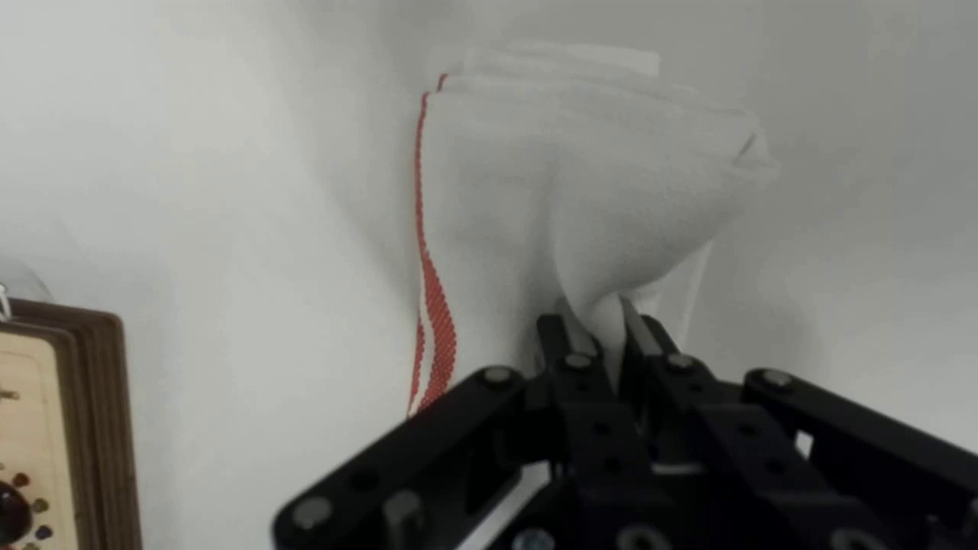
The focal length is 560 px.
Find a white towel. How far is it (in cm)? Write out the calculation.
Position in the image: (589, 170)
Opposite edges: (416, 226), (714, 233)
Apparent span = √((714 - 416)² + (233 - 226)²) = 298 px
Real span ≈ 8.8 cm
Depth = focal length × real span / apparent span = 560 × 8.8 / 298 = 16.5 cm
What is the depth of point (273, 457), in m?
0.23
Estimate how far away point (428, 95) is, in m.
0.17
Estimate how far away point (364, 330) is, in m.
0.21
